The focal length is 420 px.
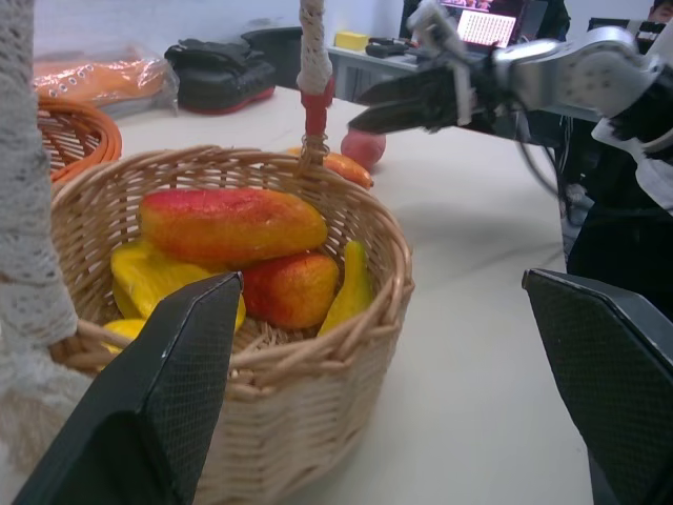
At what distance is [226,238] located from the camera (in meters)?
0.242

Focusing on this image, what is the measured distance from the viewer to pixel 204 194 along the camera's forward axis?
0.244m

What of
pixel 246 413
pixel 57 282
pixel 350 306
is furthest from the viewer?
pixel 350 306

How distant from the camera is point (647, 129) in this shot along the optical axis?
1.168 ft

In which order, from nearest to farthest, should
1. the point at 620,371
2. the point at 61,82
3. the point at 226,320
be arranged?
the point at 620,371 → the point at 226,320 → the point at 61,82

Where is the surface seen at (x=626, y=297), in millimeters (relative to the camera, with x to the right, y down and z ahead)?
(52, 7, 73)

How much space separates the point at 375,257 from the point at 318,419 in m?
0.114

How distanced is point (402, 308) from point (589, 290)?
0.113 metres

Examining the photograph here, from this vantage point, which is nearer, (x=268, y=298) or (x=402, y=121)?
(x=268, y=298)

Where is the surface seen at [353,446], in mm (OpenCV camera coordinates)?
(9, 96, 208)

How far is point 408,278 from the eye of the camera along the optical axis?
0.647 feet

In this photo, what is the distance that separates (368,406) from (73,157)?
16.51 inches

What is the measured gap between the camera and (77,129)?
0.443m

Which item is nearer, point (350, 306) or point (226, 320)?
point (226, 320)

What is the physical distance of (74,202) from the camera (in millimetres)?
224

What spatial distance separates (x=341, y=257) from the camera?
0.289 meters

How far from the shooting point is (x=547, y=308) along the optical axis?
0.091 metres

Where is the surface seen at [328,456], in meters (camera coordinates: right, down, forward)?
(-0.003, 0.092, 0.191)

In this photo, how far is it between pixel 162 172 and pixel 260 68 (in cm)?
54.9

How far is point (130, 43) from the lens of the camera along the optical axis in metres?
0.745

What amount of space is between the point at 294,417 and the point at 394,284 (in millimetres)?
70

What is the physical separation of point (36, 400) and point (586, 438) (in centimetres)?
14.6

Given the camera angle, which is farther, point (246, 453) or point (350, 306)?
point (350, 306)
